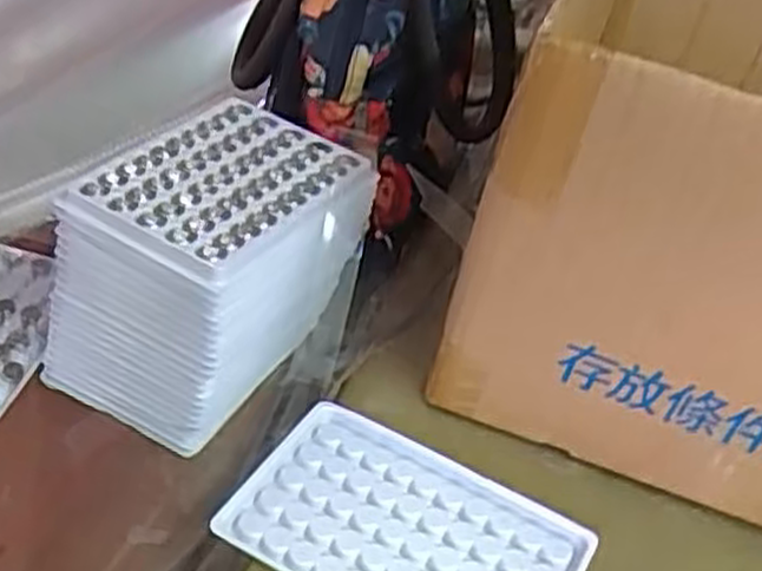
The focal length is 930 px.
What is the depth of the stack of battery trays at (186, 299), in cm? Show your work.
Endpoints: (263, 109), (105, 414)
Physical size ≈ 16.9 cm
Size in the image = sqrt((263 - 105)^2 + (414 - 109)^2) = 343 px
Distance = focal length * physical size / size in the image = 930 * 16.9 / 343 = 45.8 cm
